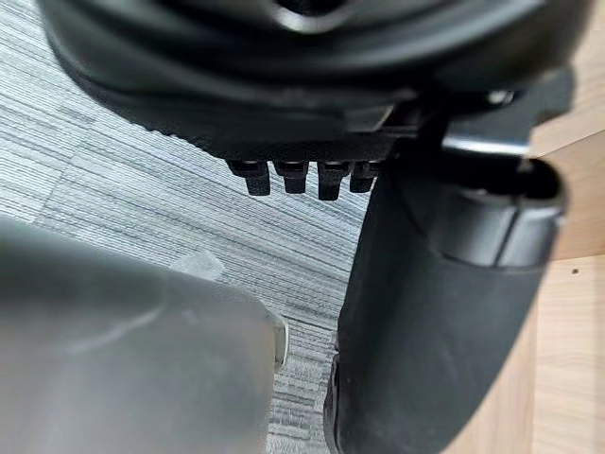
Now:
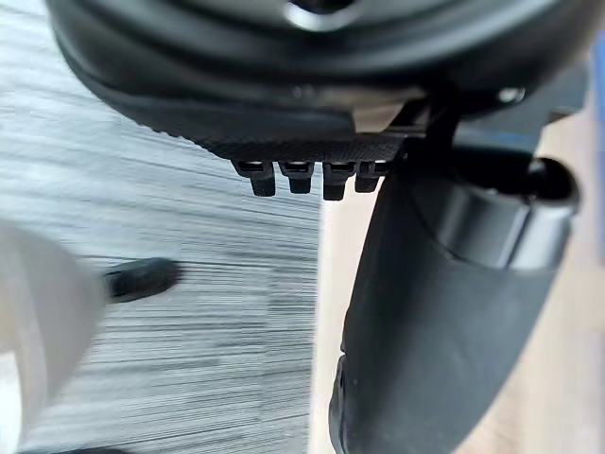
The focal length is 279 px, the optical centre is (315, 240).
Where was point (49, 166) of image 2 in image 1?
[147, 176]
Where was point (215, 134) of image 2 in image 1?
on the gripper
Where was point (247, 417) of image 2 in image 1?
out of view
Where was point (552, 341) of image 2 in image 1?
out of view
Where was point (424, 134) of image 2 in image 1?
on the gripper
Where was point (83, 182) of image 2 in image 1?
[176, 199]
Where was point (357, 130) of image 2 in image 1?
on the gripper
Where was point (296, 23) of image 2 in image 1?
moved
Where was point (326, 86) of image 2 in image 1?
on the gripper
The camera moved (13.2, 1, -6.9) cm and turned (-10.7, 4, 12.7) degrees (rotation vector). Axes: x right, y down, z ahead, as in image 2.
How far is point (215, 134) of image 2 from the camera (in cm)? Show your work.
Match in image 1: it moves with the camera, so can't triangulate
Estimated depth ≈ 6.0 cm
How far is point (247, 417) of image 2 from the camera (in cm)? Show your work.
Match in image 1: out of view, so can't triangulate
Estimated depth ≈ 55.6 cm
